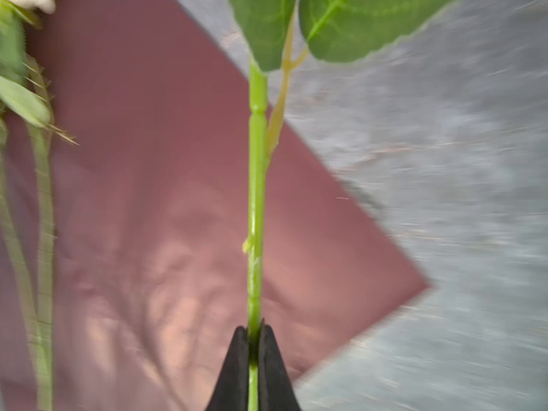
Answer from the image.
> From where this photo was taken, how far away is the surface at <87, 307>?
It's roughly 27.5cm from the lens.
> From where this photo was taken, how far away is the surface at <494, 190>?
It's roughly 18.6cm from the lens.
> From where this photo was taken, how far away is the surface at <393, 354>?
It's roughly 21.4cm from the lens.
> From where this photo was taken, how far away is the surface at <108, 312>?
It's roughly 26.9cm from the lens.
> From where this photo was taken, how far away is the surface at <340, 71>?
It's roughly 19.1cm from the lens.
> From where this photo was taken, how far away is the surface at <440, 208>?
It's roughly 19.3cm from the lens.
